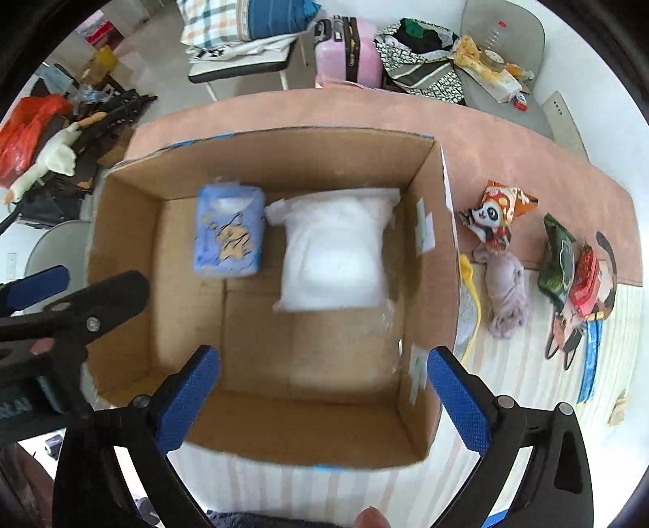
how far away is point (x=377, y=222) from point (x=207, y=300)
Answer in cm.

20.7 centimetres

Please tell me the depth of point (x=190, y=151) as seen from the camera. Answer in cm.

17.9 centimetres

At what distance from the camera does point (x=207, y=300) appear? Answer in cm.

27.1 centimetres

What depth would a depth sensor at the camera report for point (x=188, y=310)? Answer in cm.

27.1 centimetres

